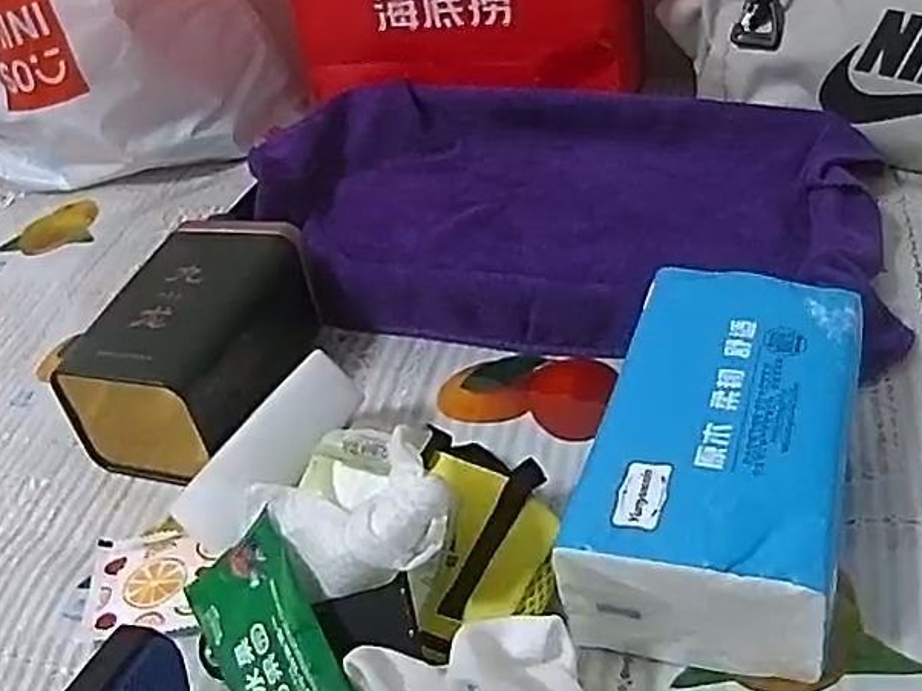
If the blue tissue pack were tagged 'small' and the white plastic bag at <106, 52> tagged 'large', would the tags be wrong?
no
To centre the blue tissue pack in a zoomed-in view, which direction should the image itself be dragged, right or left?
left
